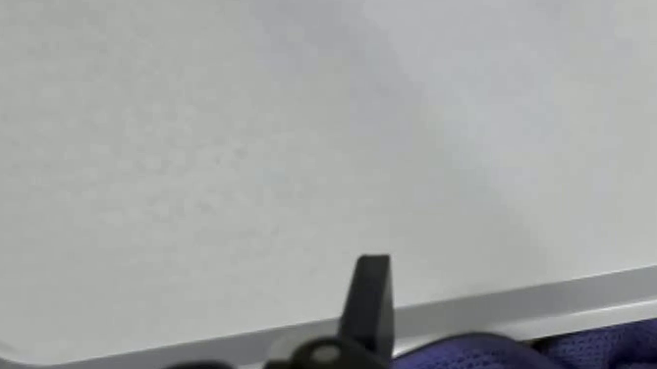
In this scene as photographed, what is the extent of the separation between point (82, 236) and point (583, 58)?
231mm

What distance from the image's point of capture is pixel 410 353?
0.33m

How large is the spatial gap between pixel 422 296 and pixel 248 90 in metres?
0.12

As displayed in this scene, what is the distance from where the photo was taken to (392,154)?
313mm

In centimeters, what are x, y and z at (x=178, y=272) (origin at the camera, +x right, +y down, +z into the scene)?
(-6.7, 4.0, 34.2)

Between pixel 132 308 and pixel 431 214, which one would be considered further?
pixel 132 308

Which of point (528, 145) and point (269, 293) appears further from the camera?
point (269, 293)

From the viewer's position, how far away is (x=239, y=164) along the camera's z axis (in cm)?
31.9

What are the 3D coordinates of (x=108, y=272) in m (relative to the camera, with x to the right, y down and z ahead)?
(-0.097, 0.040, 0.344)

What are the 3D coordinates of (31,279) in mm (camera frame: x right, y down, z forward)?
(-130, 43, 347)

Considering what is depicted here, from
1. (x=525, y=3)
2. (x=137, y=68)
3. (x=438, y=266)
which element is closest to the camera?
(x=525, y=3)

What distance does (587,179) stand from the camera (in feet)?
1.02

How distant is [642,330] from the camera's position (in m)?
0.34

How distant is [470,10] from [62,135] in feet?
0.58

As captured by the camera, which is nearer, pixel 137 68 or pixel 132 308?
pixel 137 68

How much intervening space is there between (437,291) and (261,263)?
83 mm

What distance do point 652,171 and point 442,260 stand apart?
10.5cm

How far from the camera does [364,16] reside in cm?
29.0

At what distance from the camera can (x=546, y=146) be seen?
0.31m

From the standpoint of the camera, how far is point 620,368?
0.33 m

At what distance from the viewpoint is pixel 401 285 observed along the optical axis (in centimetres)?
33.9

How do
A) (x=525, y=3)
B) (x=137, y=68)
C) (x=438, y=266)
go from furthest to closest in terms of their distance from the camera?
1. (x=438, y=266)
2. (x=137, y=68)
3. (x=525, y=3)

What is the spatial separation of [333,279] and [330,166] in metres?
0.06
